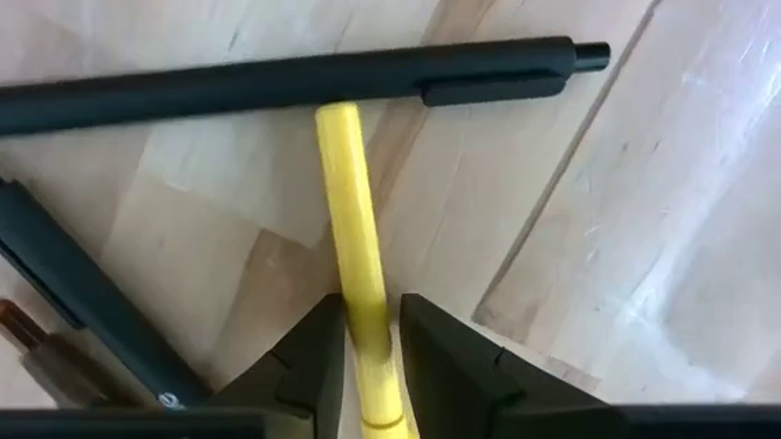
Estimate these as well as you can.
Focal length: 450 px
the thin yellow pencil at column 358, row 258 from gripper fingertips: 2 centimeters
